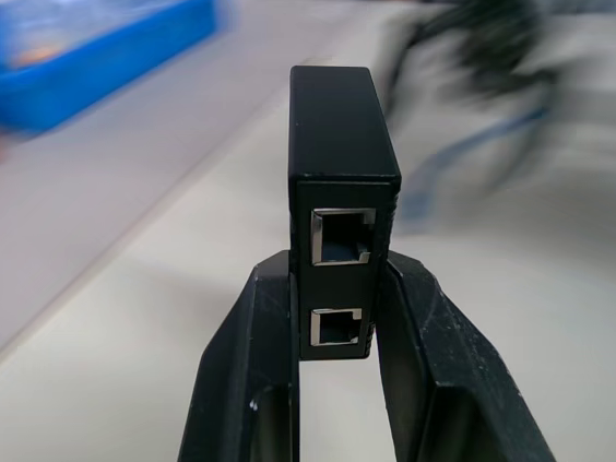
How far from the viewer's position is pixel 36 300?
0.764 feet

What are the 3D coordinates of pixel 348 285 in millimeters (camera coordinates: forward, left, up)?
(85, -8, -11)

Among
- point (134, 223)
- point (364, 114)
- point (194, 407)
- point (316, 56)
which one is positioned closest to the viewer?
point (194, 407)

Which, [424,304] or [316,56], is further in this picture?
[316,56]

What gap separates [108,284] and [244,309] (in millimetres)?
196

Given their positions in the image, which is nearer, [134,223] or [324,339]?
[324,339]

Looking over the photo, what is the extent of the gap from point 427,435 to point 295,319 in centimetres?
2.7

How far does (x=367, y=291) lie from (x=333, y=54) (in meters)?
0.46

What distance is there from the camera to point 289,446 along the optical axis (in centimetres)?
6.4

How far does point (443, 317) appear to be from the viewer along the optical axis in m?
0.07

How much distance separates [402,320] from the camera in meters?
0.07

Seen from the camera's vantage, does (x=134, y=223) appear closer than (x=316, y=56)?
Yes

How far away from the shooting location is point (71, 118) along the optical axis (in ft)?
1.31

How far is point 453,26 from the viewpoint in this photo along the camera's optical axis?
0.23m

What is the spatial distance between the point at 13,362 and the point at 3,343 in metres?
0.01

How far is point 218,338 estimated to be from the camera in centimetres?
6.9

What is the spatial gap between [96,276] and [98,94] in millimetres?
252

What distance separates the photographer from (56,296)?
0.23 m

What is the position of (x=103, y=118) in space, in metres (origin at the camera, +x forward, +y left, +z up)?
(0.399, 0.192, 0.105)

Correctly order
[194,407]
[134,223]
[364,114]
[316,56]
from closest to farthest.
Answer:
[194,407]
[364,114]
[134,223]
[316,56]

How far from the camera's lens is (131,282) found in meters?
0.24

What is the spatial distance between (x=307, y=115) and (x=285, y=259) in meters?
0.03

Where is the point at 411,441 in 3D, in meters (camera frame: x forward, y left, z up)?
(0.067, -0.016, -0.033)
